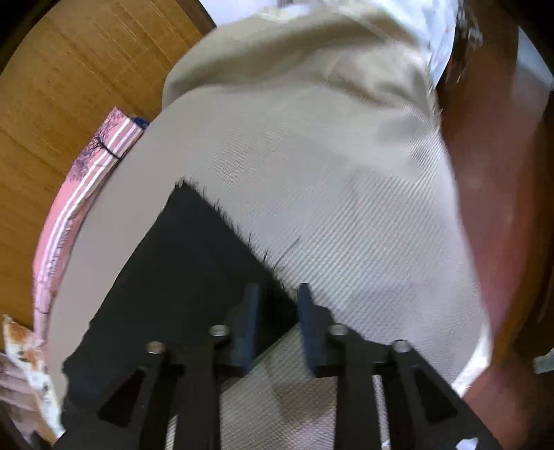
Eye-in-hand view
1. So which is further, the point at (260, 233) or the point at (278, 106)?
(a) the point at (278, 106)
(b) the point at (260, 233)
a
2. Please verify whether the lens is less than 6.1 centimetres from the point at (262, 231).
(a) Yes
(b) No
b
3. distance camera the point at (119, 117)
(a) 58.0 centimetres
(b) 108.3 centimetres
(c) 31.0 centimetres
(d) 16.6 centimetres
c
4. Which one's further back, the point at (291, 131) or the point at (342, 308)?
(a) the point at (342, 308)
(b) the point at (291, 131)
b
5. Is the point at (375, 251) in excess of 23 centimetres from the lens?
(a) No
(b) Yes
a
6. Please give distance of the point at (260, 233) from the point at (262, 231). [cm]
0.2 centimetres
